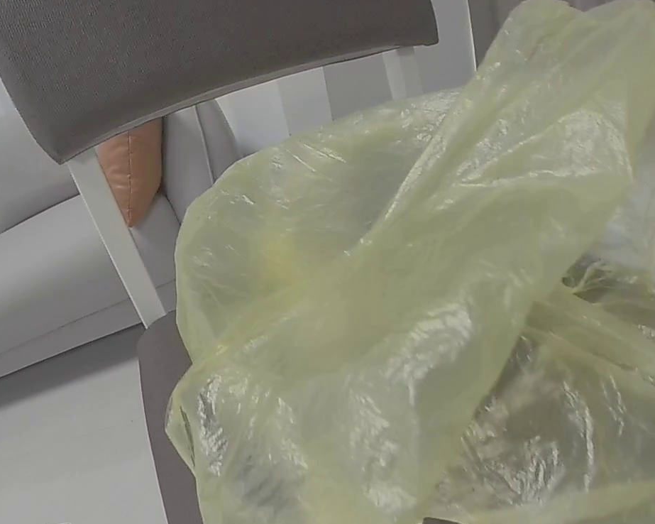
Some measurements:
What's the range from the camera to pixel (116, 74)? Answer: 22.9 centimetres
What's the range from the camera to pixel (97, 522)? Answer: 49.2 centimetres
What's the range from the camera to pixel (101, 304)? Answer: 78.1 centimetres
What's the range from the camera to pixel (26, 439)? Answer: 67.3 centimetres
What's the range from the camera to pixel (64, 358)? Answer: 95.7 centimetres
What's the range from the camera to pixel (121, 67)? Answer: 22.9 centimetres
